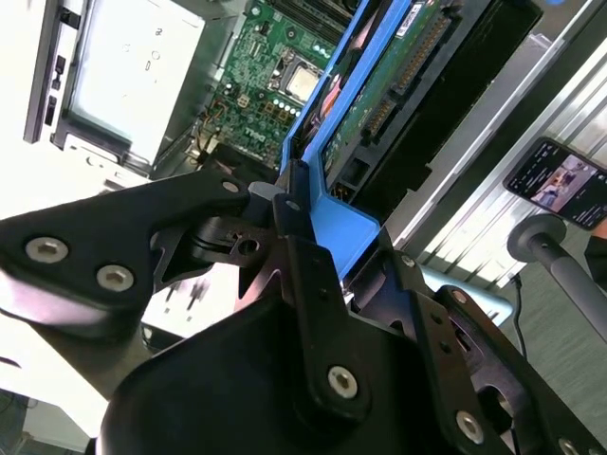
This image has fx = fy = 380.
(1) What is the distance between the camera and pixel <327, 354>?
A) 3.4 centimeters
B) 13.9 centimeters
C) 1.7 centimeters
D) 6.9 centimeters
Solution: D
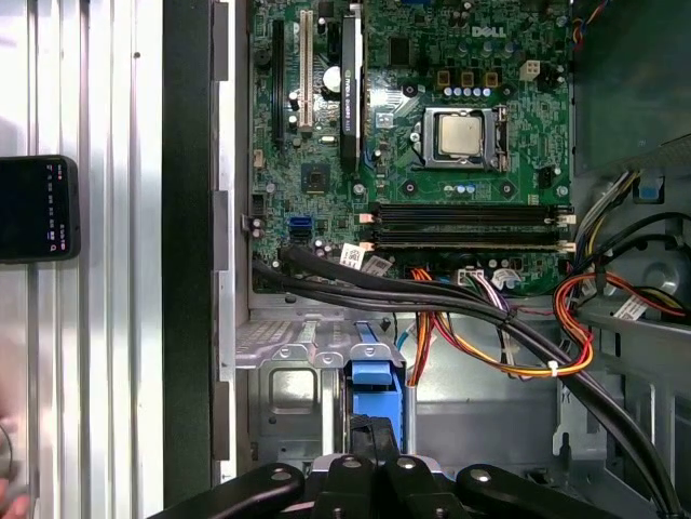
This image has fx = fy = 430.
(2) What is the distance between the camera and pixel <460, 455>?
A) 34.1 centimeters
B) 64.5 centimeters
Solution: A
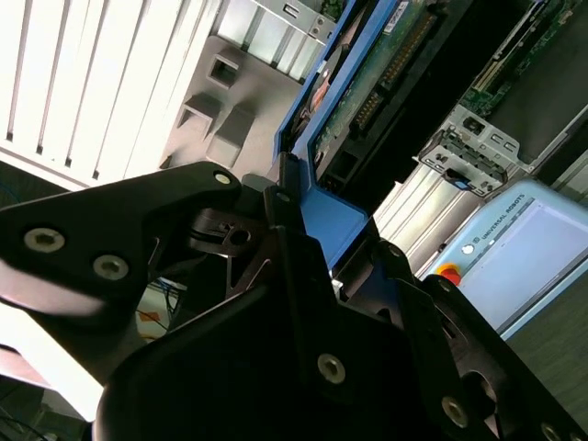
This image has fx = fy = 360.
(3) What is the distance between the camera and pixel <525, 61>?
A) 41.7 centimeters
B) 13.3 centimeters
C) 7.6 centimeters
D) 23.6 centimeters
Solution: A
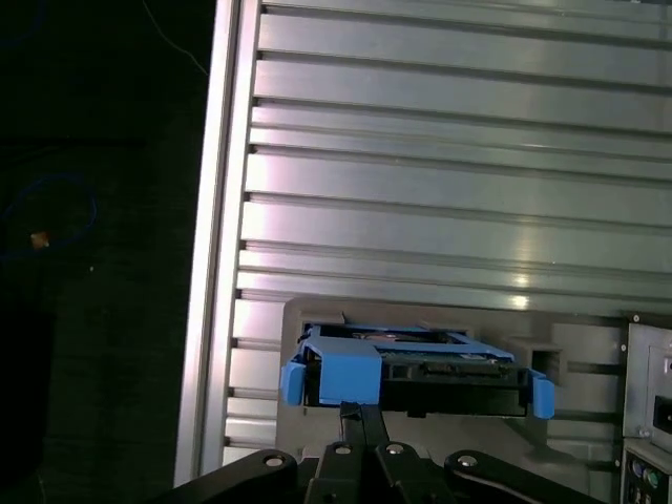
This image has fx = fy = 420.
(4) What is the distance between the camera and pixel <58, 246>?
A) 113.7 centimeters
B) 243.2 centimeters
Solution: A
